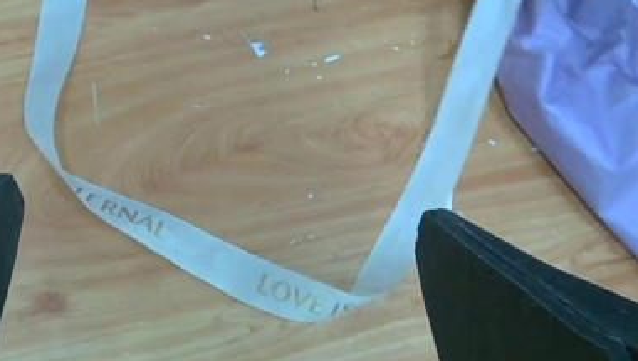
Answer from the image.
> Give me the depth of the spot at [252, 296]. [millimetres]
368 mm
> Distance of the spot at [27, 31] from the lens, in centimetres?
36.3 cm
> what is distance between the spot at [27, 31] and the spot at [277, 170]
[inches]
6.0 in
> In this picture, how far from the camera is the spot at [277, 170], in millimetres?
384 mm
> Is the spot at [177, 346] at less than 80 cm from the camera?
Yep
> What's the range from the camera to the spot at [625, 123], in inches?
15.7 in
